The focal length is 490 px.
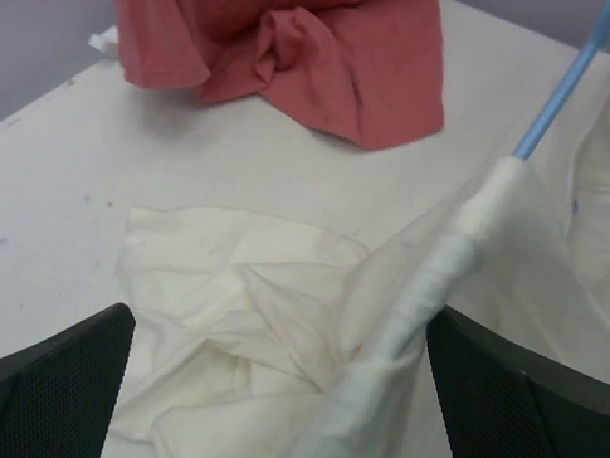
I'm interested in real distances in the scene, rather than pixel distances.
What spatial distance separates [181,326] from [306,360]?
4.46 inches

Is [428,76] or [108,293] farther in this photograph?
[428,76]

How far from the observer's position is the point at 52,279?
456 mm

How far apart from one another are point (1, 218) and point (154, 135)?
182 millimetres

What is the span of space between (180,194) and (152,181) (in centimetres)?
3.8

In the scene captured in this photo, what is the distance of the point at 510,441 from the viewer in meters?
0.09

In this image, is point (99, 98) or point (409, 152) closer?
point (409, 152)

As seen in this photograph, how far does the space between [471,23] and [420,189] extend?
30.8cm

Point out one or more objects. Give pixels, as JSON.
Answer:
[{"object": "light-blue wire hanger", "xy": [581, 61]}]

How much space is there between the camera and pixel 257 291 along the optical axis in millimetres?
440

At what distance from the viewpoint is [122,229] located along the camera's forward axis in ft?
1.60

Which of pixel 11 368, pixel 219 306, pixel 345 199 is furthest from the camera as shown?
pixel 345 199

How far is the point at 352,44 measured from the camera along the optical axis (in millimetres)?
620

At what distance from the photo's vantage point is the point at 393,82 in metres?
0.59

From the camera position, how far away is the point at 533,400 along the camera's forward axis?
0.274 feet

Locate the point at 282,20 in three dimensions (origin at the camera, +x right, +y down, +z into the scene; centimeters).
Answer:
(-2.6, -23.5, 56.8)

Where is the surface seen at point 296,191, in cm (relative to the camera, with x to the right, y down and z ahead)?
(-0.9, -3.8, 51.0)

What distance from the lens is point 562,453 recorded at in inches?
2.92
